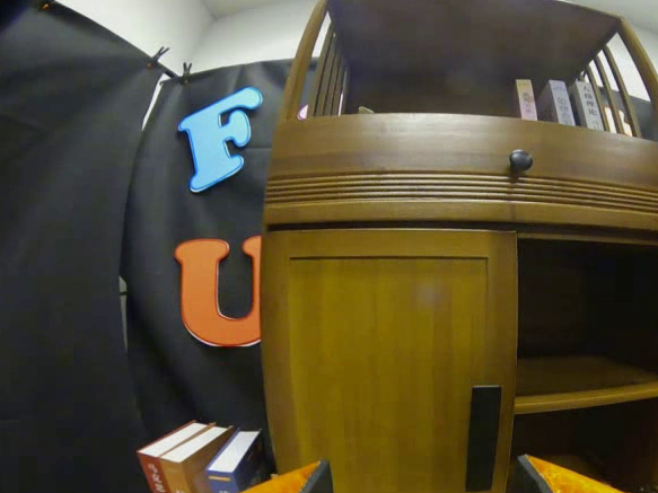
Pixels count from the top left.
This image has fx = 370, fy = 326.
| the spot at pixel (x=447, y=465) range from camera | 303 mm |
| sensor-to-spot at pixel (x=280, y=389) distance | 353 mm |
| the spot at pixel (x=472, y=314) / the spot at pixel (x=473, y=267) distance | 52 mm |
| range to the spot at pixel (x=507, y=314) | 314 mm |
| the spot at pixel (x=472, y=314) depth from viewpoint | 322 mm |
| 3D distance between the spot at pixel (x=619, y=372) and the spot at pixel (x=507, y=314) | 249 mm |
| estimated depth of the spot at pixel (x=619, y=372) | 346 mm |
